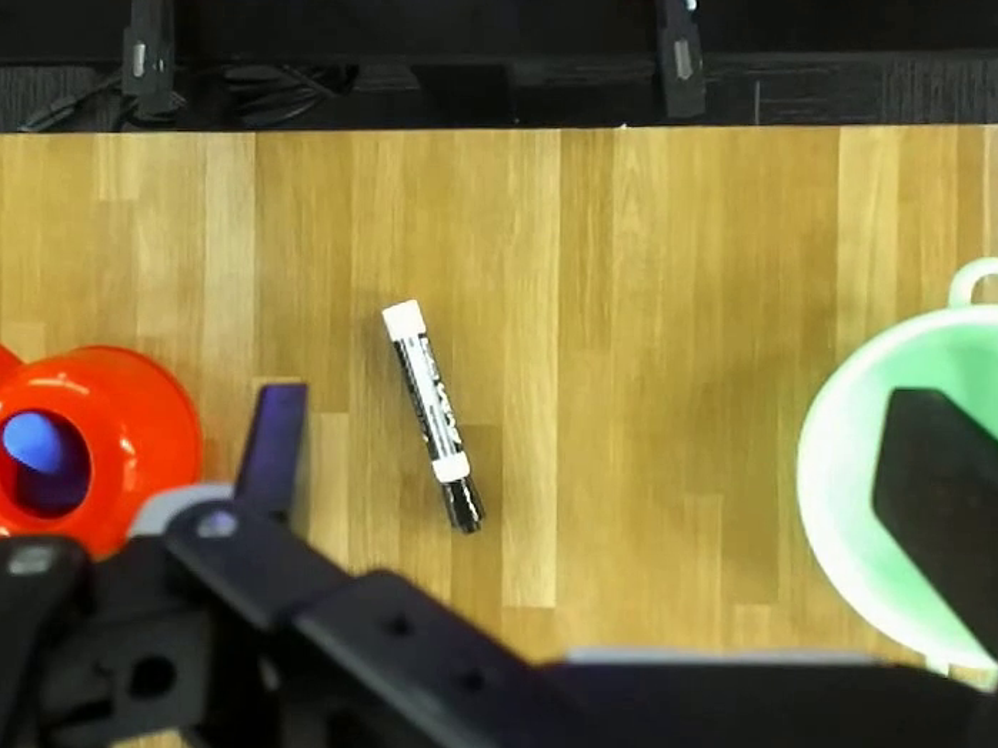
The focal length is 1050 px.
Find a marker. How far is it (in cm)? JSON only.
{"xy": [401, 314], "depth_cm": 52.9}
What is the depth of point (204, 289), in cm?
56.5
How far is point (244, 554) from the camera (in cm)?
11.0
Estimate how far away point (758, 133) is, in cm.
52.3
